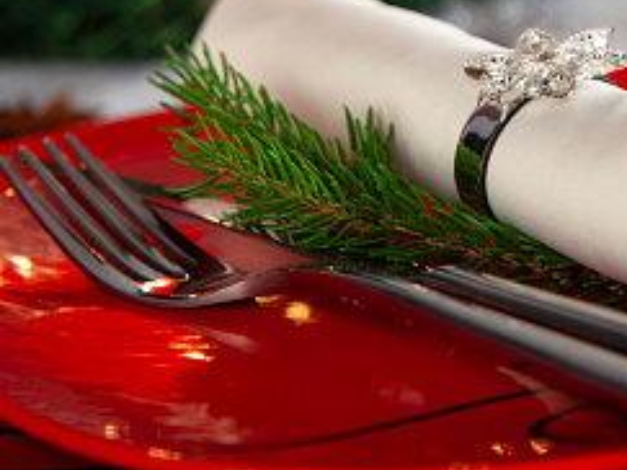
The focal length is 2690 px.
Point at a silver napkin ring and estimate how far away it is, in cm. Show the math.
Position in the image: (519, 89)
Edge pixels: (455, 174), (597, 27)
Size in pixels = √((597 - 455)² + (174 - 27)²) = 204 px
Real size ≈ 4.8 cm
Distance from the camera = focal length · real size / size in pixels = 2690 · 4.8 / 204 = 63.3 cm
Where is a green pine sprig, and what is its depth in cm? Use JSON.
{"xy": [344, 192], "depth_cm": 63.8}
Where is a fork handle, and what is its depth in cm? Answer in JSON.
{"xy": [612, 367], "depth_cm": 53.4}
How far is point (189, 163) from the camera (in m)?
0.656
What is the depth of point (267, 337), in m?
0.588
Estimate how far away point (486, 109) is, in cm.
63.1
